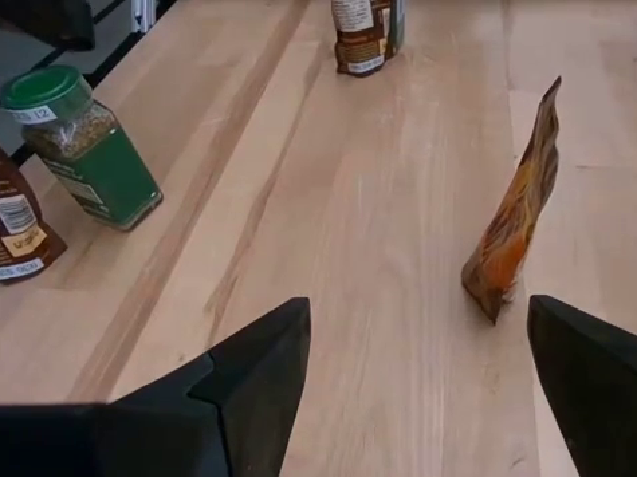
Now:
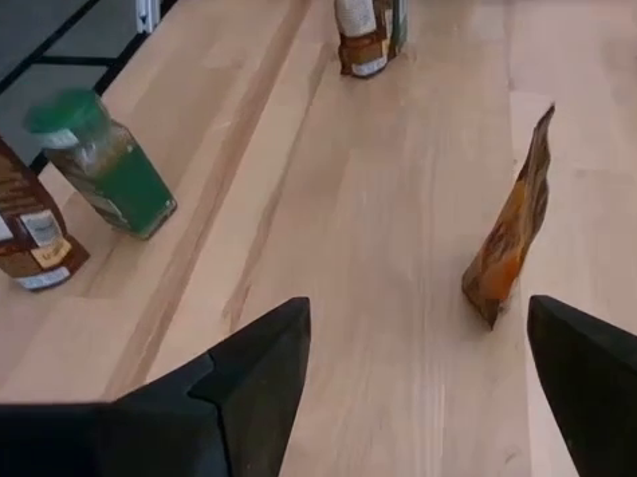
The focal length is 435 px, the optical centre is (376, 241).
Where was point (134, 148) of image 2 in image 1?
[118, 131]
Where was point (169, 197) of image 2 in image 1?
[155, 189]
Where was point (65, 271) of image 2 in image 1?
[38, 262]
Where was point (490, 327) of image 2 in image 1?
[492, 322]
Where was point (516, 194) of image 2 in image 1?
[520, 179]
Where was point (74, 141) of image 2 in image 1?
[52, 117]
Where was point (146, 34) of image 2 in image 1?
[141, 33]
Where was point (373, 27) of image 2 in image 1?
[370, 24]
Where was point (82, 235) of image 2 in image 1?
[60, 226]
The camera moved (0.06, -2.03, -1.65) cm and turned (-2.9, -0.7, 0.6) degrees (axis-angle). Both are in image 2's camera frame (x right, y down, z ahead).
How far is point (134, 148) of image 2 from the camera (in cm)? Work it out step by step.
In image 1: (118, 131)
Lens distortion: small
Without the rotation = (118, 131) rotated by (2.9, 0.7, -0.6) degrees = (120, 111)
Shift in y = 111 - 148 = -37 px
Pixels from centre = 111 - 241 = -130 px
Depth = (focal length · move down - pixels from centre · move ahead) / shift = (435 · (-2.03) - (-130) · (-1.65)) / (-37) = (-883.05 - 214.5) / (-37) = -1097.55 / (-37) = 29.7 cm
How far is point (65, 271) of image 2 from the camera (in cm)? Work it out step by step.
In image 1: (38, 262)
Lens distortion: small
Without the rotation = (38, 262) rotated by (2.9, 0.7, -0.6) degrees = (47, 243)
Shift in y = 243 - 271 = -28 px
Pixels from centre = 243 - 241 = 2 px
Depth = (focal length · move down - pixels from centre · move ahead) / shift = (435 · (-2.03) - 2 · (-1.65)) / (-28) = (-883.05 - (-3.3)) / (-28) = -879.75 / (-28) = 31.4 cm
